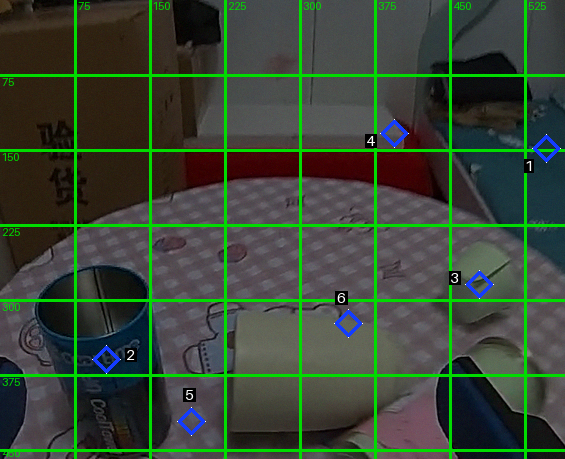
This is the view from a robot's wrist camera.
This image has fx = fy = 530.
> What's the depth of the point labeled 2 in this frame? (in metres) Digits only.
0.255
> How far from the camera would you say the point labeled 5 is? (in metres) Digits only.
0.336
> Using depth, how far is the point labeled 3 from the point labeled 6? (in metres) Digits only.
0.132
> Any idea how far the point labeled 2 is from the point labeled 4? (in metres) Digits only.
1.457
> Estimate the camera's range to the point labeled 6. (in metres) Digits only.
0.325
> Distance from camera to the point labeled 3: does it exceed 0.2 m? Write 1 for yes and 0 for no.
1
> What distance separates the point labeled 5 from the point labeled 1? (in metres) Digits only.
1.466
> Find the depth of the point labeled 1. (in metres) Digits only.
1.451
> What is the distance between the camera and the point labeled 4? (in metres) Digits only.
1.595
